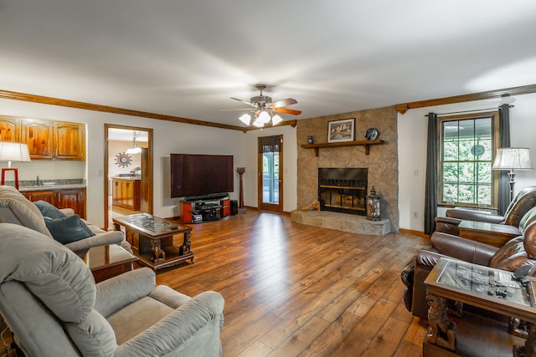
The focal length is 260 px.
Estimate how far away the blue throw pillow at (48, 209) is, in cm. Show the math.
Endpoints: (33, 202), (60, 218)
True span ~ 34.3 cm
Apparent span = sqrt((60 - 33)**2 + (218 - 202)**2) = 31 px
Depth = focal length * true span / apparent span = 260 * 34.3 / 31 = 287.7 cm
